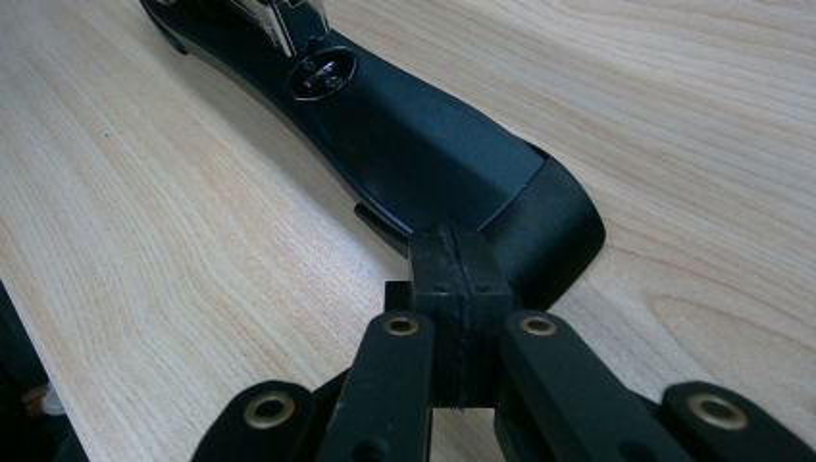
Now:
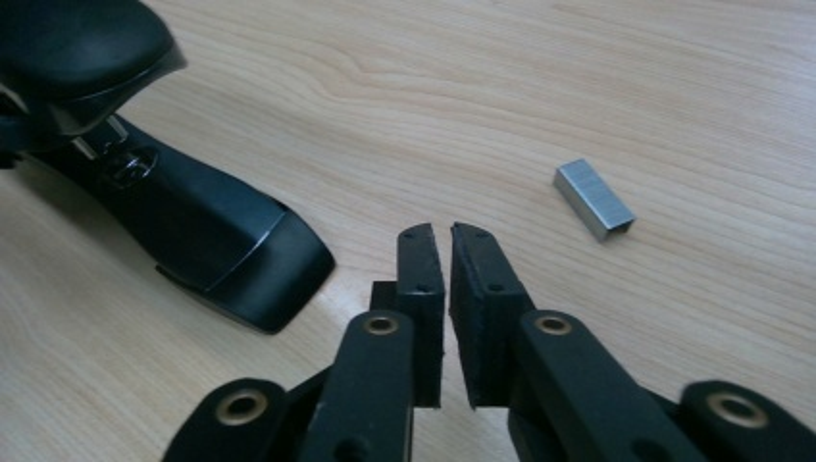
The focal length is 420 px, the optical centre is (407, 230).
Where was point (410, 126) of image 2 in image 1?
[691, 60]
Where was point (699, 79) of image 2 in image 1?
out of view
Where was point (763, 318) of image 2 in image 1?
out of view
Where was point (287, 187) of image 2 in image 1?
[517, 125]
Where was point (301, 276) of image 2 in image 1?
[564, 253]
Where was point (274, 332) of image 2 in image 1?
hidden
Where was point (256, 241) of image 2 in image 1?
[506, 195]
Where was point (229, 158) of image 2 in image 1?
[434, 77]
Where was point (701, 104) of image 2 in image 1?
out of view
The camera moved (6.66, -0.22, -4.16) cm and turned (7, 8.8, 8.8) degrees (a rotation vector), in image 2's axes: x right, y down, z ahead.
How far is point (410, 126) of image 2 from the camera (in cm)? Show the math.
Same point in image 1: (691, 60)
Lens distortion: small
Corrected for the turn = (691, 60) rotated by (-7, -8.8, -8.8) degrees = (575, 96)
Parallax in x = 575 − 410 = 165 px
Pixels from centre = 575 − 407 = 168 px
Depth = (focal length × move right − pixels from centre × move ahead) ÷ parallax = (420 × 6.66 − 168 × (-4.16)) ÷ 165 = (2797.2 − (-698.88)) ÷ 165 = 3496.08 ÷ 165 = 21.2 cm
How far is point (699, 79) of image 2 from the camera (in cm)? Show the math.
Same point in image 1: out of view, so can't triangulate
Depth ≈ 21.0 cm
